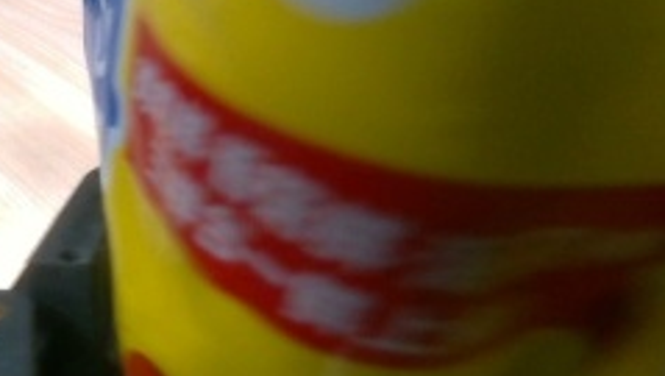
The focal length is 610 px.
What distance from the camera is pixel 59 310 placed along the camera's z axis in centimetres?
7.0

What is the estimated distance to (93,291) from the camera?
71 millimetres

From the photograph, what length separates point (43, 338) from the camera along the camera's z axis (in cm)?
6.7

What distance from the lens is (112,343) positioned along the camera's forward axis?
2.87 inches

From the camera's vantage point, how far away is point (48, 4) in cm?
43.0

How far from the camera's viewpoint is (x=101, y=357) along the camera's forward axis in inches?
2.85

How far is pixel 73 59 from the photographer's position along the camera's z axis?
1.124 ft

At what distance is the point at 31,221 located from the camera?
218 millimetres
